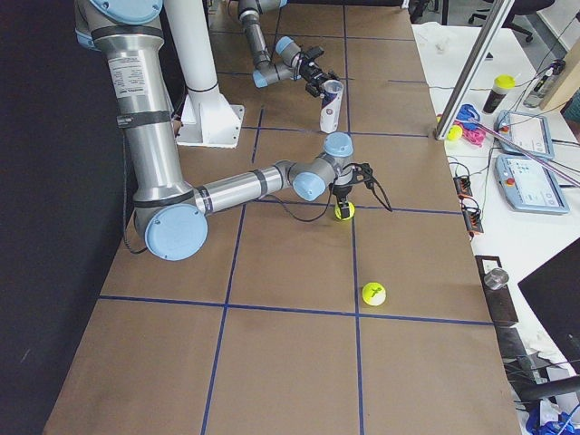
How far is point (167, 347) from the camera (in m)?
0.953
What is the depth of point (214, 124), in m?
1.417
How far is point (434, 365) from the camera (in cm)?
92.2
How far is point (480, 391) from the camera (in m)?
0.889
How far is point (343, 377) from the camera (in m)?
0.909
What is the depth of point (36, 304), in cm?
89.7
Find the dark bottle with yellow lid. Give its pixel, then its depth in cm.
(502, 83), 156.4 cm
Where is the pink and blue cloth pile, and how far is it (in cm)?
(468, 117), 164.3 cm
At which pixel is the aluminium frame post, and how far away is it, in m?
(497, 14), 1.017 m
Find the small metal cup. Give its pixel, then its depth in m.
(495, 279), 1.080 m
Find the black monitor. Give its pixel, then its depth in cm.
(554, 288), 87.8 cm
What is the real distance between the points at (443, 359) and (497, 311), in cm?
26.6
